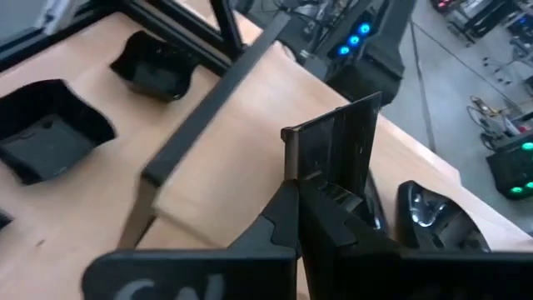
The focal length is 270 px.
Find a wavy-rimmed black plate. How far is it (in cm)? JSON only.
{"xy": [54, 128], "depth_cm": 26.0}
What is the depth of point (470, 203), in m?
0.301
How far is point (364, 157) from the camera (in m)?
0.134
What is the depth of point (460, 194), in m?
0.296
